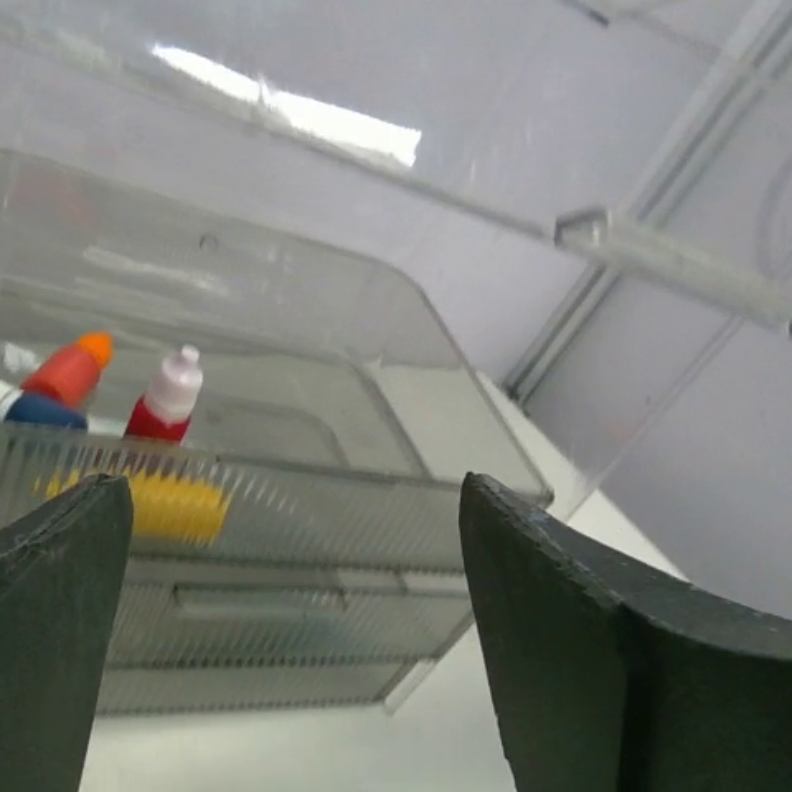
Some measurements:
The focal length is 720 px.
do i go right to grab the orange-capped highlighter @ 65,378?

no

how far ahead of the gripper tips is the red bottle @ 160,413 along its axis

77 mm

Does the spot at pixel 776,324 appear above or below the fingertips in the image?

above

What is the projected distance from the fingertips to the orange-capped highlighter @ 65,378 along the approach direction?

100 mm

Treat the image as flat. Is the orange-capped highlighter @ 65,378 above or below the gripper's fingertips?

above

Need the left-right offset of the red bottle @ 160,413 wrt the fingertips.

left 48 mm

